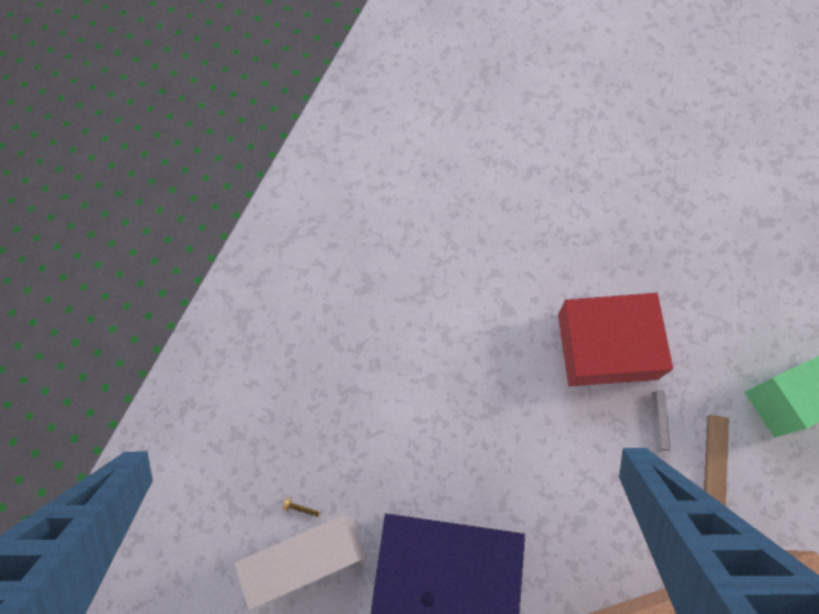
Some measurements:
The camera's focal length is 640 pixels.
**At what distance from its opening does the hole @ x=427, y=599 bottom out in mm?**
5

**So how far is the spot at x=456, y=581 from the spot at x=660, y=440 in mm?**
149

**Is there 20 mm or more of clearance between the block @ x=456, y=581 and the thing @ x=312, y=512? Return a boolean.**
True

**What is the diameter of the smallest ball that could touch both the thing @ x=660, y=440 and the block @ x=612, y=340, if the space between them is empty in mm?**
8

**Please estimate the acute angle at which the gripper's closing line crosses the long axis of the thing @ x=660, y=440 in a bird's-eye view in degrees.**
87

